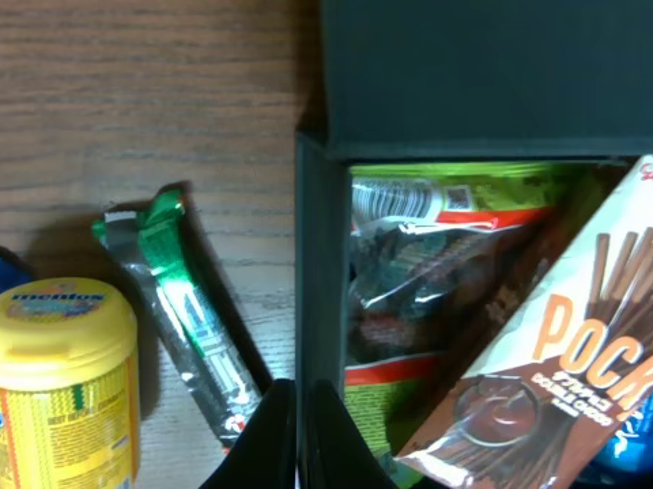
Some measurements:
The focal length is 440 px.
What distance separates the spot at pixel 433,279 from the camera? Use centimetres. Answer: 19.0 cm
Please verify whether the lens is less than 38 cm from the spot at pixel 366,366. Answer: Yes
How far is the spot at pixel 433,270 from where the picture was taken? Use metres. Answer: 0.188 m
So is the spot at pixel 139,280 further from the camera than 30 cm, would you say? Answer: No
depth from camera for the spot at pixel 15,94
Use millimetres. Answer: 161 mm
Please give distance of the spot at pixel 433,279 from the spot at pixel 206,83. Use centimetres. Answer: 12.3 cm
